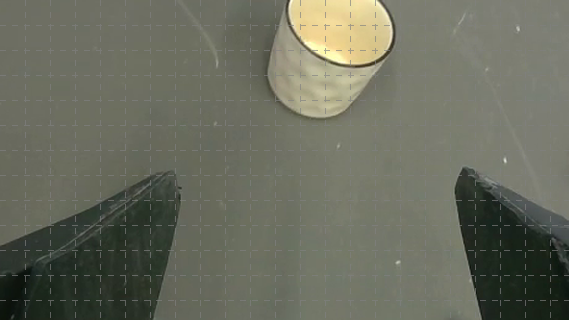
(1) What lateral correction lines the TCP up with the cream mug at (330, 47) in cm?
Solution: Right by 1.3 centimetres.
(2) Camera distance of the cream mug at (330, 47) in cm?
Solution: 42.5 centimetres.
